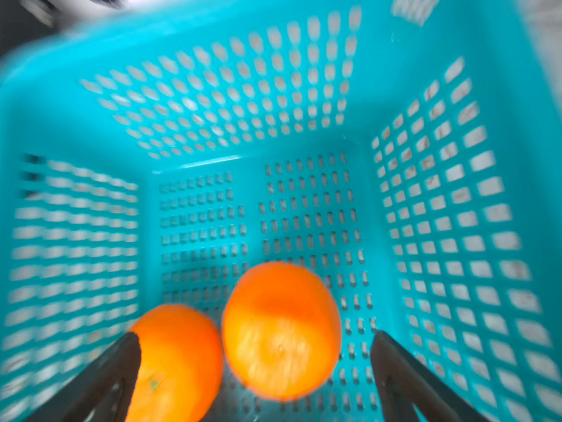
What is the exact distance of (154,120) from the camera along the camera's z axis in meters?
0.165

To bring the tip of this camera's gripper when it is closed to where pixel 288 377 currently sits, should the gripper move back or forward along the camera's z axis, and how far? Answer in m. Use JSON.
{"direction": "forward", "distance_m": 0.029}

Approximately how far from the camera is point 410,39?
0.448 feet

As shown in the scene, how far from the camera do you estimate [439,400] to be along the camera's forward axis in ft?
0.223

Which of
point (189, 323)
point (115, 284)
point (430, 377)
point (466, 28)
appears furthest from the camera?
point (115, 284)

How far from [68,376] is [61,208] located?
0.098m

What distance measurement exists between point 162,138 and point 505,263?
0.219m

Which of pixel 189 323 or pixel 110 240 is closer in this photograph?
pixel 189 323

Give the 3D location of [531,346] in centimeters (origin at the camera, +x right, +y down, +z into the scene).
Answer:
(10.2, 5.2, 10.9)

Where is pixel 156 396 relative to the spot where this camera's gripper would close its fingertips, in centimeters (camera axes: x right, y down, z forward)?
(-6.0, 4.6, 3.0)

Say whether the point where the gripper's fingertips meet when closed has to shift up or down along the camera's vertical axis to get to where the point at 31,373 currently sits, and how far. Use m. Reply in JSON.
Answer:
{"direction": "down", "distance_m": 0.032}

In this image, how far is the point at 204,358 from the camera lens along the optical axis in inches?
5.58

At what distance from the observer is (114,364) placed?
7.3 cm

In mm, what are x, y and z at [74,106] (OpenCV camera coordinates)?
(-137, -65, 142)

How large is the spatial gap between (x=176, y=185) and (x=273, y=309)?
0.144m

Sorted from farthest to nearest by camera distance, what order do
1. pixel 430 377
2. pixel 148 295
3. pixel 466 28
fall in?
pixel 148 295 → pixel 466 28 → pixel 430 377

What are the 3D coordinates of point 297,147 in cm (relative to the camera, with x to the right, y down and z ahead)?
(1.3, -5.2, 21.0)

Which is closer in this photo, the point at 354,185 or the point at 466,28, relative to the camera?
the point at 466,28

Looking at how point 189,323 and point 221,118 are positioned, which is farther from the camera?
point 221,118

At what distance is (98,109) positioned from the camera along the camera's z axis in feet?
0.487

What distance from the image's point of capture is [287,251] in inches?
7.70

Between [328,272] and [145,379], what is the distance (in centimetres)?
13.8

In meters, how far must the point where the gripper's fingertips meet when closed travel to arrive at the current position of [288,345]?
0.036

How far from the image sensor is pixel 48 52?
0.384ft

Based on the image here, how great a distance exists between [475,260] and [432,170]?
5.0cm

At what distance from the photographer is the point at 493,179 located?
0.116 m

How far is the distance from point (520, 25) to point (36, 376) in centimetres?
27.7
